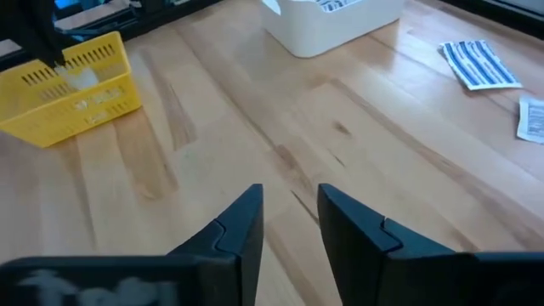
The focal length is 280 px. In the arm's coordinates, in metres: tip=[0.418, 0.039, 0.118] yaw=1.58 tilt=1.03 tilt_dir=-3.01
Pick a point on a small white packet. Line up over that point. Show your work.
Small white packet: at (531, 105)
Going straight down, the gripper lands at: (317, 279)
Error right in the picture ≈ 0.225 m
Error up in the picture ≈ 0.154 m
Picture right, in the arm's axes = (cos(yaw), sin(yaw)) = (cos(1.58), sin(1.58)) = (-0.009, 1.000)
Picture up, in the arm's axes = (-sin(yaw), cos(yaw)) = (-1.000, -0.009)
Move = error right × picture right + error up × picture up = 0.225 × (-0.009, 1.000) + 0.154 × (-1.000, -0.009) = (-0.156, 0.224) m
New position = tip + move = (0.418, 0.039) + (-0.156, 0.224) = (0.262, 0.263) m
Length of the move = √((-0.156)² + 0.224²) = 0.273 m
Already lined up (within 0.02 m)? 0.273 ≥ 0.02, so no
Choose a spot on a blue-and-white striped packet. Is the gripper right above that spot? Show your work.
Blue-and-white striped packet: at (477, 65)
Going straight down, the gripper lands at: (317, 279)
Error right in the picture ≈ 0.205 m
Error up in the picture ≈ 0.224 m
Picture right, in the arm's axes = (cos(yaw), sin(yaw)) = (cos(1.58), sin(1.58)) = (-0.009, 1.000)
Picture up, in the arm's axes = (-sin(yaw), cos(yaw)) = (-1.000, -0.009)
Move = error right × picture right + error up × picture up = 0.205 × (-0.009, 1.000) + 0.224 × (-1.000, -0.009) = (-0.226, 0.203) m
New position = tip + move = (0.418, 0.039) + (-0.226, 0.203) = (0.192, 0.242) m
Length of the move = √((-0.226)² + 0.203²) = 0.304 m
Lined up (within 0.02 m)? 0.304 ≥ 0.02, so no
